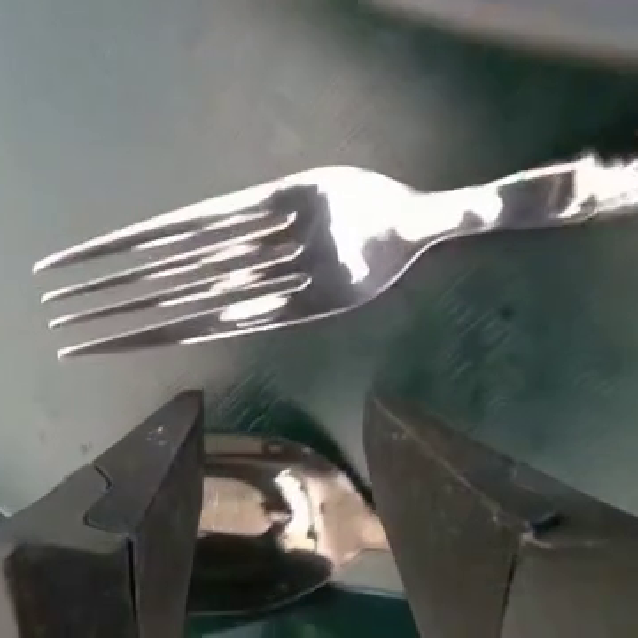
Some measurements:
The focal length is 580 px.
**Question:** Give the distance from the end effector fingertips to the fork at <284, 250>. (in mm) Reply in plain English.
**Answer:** The distance from the fingertips to the fork at <284, 250> is 34 millimeters.

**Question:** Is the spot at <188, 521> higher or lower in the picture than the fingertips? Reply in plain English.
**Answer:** In the picture, the spot at <188, 521> appears lower than the fingertips.

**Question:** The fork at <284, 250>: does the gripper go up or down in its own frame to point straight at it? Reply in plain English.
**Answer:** For pointing at the fork at <284, 250>, the required vertical shift in the gripper's own frame is up.

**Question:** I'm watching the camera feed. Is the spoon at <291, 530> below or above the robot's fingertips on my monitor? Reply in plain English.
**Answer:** The spoon at <291, 530> appears below the robot's fingertips in the photo.

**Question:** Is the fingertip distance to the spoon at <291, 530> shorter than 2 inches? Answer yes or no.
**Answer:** Yes.

